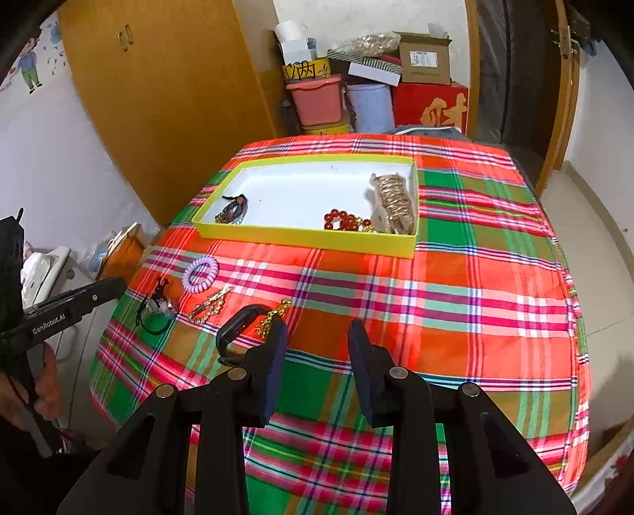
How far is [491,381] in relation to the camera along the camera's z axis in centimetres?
14.2

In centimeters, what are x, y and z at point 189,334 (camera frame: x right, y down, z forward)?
(-13.3, 7.3, 22.7)

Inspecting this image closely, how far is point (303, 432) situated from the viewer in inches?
6.07

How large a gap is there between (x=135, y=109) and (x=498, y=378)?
118.0 cm

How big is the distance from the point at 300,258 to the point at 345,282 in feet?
0.189

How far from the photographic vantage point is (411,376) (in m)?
0.074

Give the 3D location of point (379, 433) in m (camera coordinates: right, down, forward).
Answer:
(0.047, 0.123, 0.143)

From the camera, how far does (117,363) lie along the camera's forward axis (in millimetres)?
215

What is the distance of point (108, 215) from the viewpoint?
0.822 metres

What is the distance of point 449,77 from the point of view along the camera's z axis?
73.9 centimetres

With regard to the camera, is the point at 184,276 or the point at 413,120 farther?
the point at 413,120

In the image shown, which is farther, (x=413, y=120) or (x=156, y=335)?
(x=413, y=120)

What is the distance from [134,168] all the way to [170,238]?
870 mm

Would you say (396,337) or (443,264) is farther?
(443,264)

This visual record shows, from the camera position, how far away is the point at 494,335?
0.165 m

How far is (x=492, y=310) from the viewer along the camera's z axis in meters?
0.178

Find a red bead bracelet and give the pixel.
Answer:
[342, 220]

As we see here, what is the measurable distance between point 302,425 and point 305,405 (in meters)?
0.017
